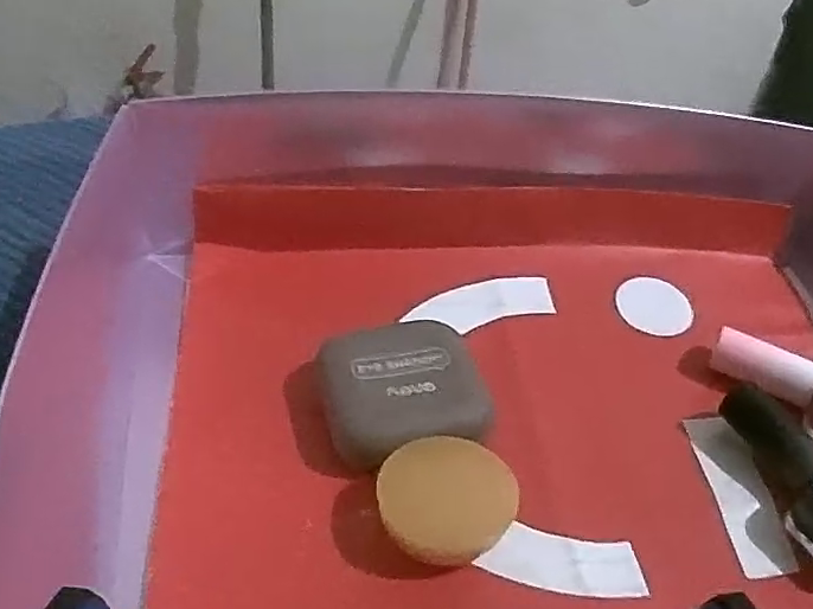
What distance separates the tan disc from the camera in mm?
191 millimetres

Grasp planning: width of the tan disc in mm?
37 millimetres

